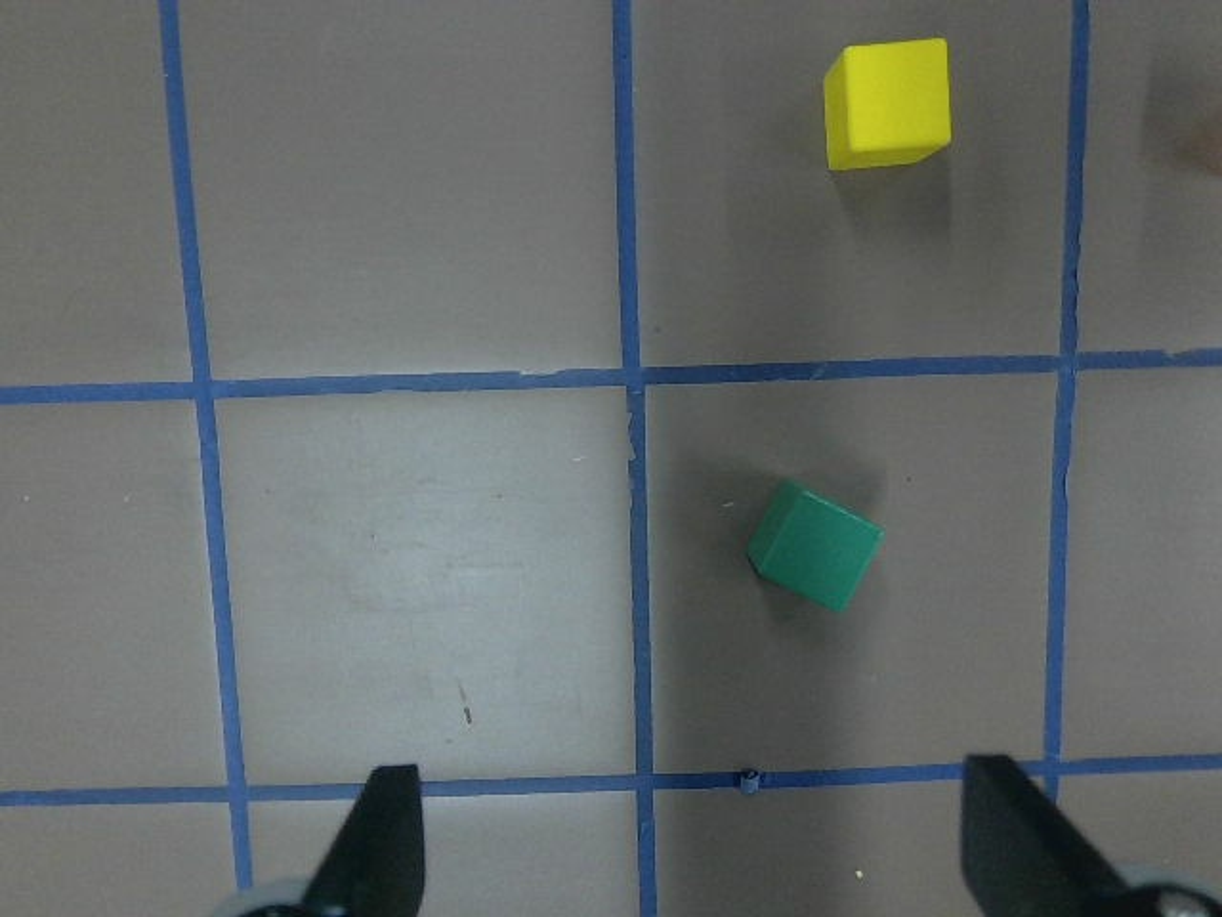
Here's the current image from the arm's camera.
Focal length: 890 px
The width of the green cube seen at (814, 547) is 6 centimeters.
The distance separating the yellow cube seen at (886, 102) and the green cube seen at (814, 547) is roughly 22 centimeters.
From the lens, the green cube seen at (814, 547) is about 45 centimeters away.
